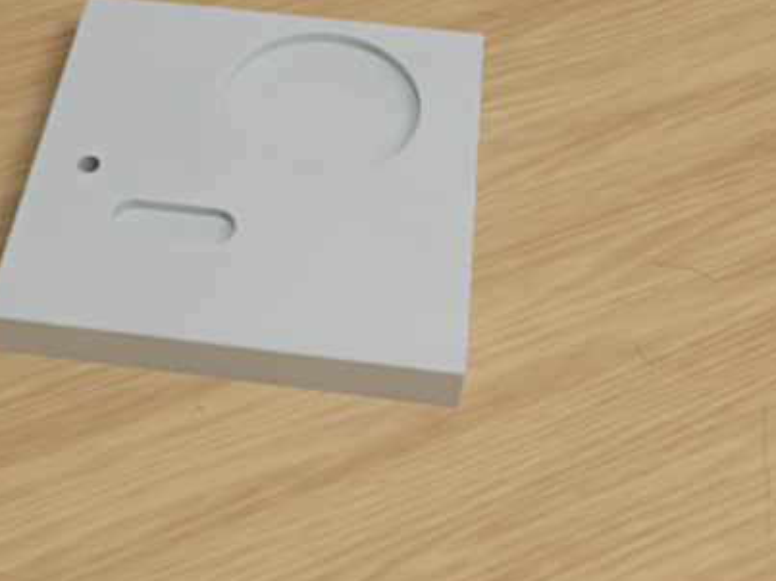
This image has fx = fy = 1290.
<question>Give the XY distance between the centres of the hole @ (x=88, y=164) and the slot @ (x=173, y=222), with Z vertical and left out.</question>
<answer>1.1 inches</answer>
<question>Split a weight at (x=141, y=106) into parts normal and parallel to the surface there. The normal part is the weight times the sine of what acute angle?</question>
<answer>90 deg</answer>
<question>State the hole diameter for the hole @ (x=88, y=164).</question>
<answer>0.2 inches</answer>
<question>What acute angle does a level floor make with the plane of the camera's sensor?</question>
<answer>36 deg</answer>
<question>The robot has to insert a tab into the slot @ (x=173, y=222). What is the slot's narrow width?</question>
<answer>0.4 inches</answer>
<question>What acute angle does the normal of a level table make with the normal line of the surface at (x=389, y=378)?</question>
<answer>90 deg</answer>
